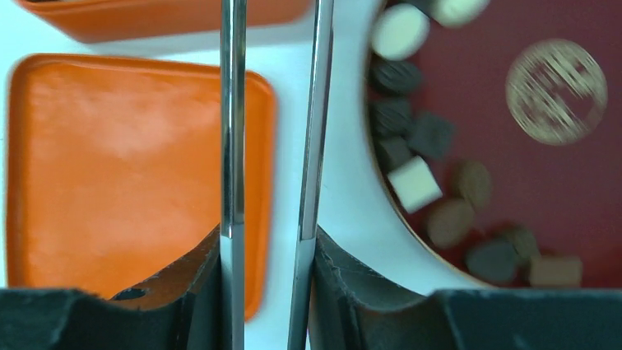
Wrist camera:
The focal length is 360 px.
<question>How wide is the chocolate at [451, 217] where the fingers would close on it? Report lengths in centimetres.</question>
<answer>3.6</answer>
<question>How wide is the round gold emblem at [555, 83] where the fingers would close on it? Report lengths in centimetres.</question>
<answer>7.0</answer>
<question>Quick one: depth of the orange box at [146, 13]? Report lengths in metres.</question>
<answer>0.214</answer>
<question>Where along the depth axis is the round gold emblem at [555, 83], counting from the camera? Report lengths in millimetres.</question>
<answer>255</answer>
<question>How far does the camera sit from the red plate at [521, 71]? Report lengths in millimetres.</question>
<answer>253</answer>
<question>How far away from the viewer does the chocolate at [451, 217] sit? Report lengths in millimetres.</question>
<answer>246</answer>
